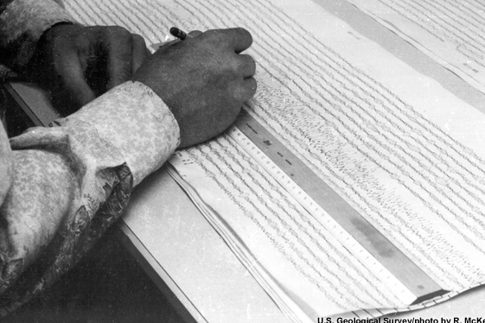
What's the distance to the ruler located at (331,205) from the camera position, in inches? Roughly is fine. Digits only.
39
